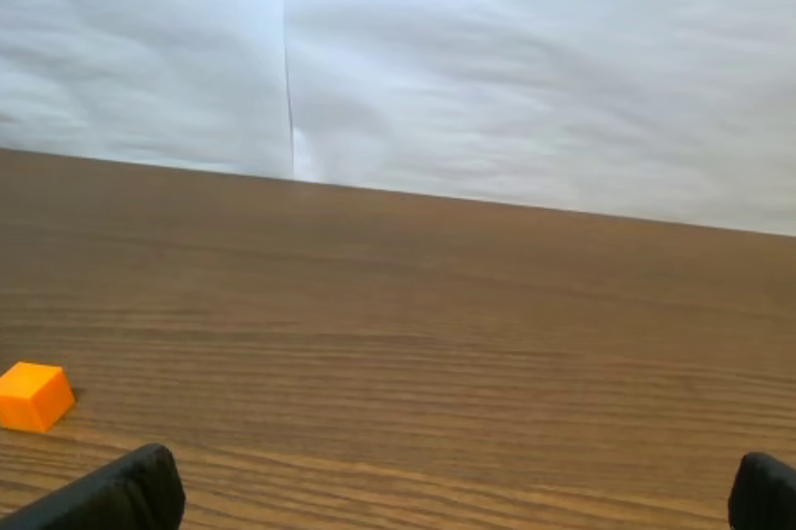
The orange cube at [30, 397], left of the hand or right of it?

Left for the orange cube at [30, 397].

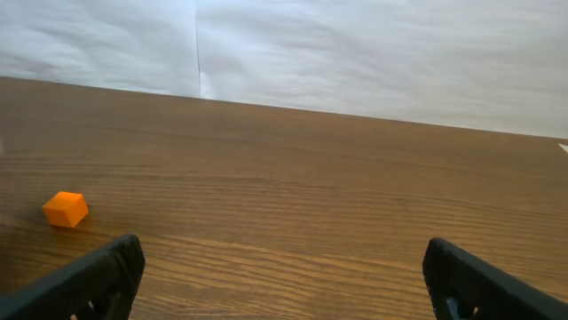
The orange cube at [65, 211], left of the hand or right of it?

Left for the orange cube at [65, 211].

